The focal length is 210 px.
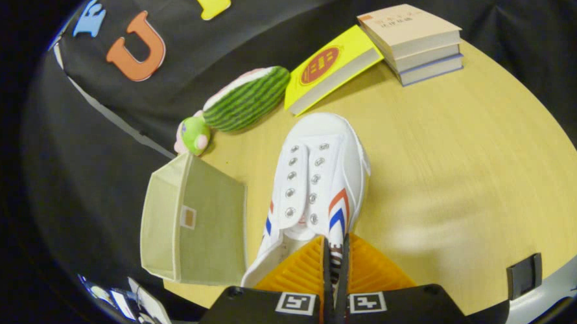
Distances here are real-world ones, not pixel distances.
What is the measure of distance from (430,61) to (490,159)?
0.901 feet

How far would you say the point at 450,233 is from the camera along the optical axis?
0.669 ft

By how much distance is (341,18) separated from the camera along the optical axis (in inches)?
20.82

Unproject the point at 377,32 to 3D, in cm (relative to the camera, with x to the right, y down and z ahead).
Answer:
(18.2, -34.0, 35.1)

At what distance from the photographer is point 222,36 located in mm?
593

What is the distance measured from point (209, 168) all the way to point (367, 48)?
16.96 inches

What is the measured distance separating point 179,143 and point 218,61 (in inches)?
14.77

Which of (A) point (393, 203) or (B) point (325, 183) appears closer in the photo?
(B) point (325, 183)

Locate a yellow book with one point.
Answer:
(329,69)

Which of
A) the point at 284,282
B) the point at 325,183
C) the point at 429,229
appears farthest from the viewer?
the point at 429,229

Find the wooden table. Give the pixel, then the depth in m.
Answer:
(472, 176), 0.224 m

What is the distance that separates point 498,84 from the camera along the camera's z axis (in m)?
0.24

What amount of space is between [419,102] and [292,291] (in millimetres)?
438

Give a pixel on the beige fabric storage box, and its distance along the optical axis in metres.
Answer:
(196, 227), 0.325 metres

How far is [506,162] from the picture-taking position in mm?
192

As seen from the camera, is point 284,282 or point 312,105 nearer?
point 284,282

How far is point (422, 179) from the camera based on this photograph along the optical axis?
27.3 centimetres

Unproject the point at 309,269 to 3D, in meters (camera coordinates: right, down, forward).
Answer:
(0.008, 0.067, 0.099)

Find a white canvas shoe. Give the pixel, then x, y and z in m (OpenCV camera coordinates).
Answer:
(316, 182), at (0.022, 0.019, 0.164)

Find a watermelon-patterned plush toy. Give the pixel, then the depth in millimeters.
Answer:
[245,99], 527 millimeters

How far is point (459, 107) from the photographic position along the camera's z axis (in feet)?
0.96

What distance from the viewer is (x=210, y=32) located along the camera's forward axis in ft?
1.88
